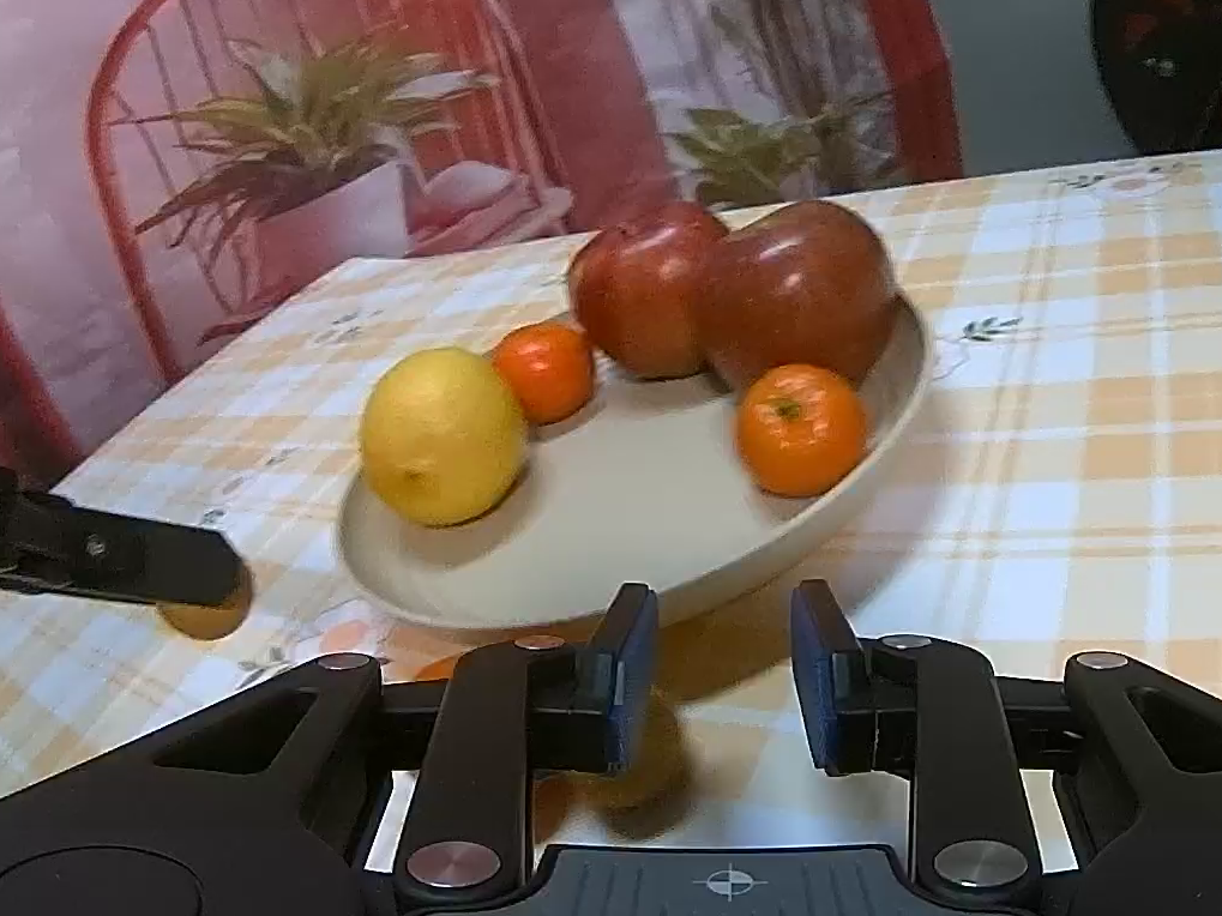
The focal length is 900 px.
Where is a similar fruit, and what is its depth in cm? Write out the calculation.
Location: (804, 416)
Edges: (736, 431), (867, 431)
Size in the image = 867 - 736 = 131 px
True size: about 3.5 cm
Depth = focal length * true size / size in the image = 900 * 3.5 / 131 = 24.0 cm
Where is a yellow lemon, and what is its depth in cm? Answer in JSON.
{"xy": [444, 433], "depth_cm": 26.1}
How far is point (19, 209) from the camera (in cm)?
58.0
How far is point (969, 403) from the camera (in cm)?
26.5
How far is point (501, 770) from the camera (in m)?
0.070
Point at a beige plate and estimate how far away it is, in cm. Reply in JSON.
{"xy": [630, 493], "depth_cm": 27.3}
